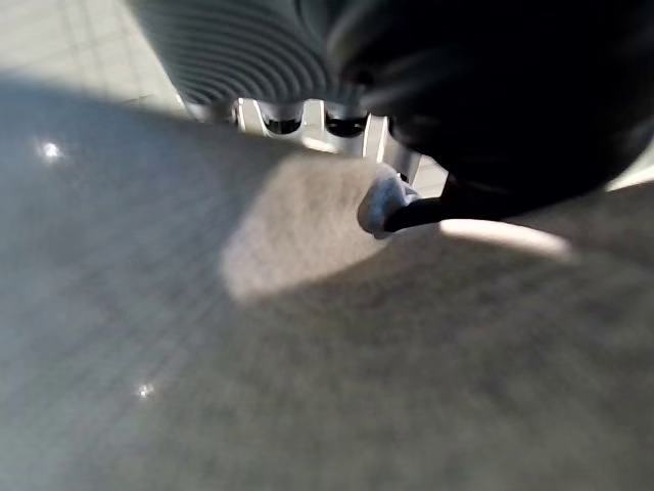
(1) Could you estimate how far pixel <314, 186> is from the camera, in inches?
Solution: 3.1 in
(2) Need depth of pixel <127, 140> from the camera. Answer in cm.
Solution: 6.2 cm
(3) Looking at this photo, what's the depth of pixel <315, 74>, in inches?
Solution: 3.0 in
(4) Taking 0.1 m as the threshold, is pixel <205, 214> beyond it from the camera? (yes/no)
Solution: no
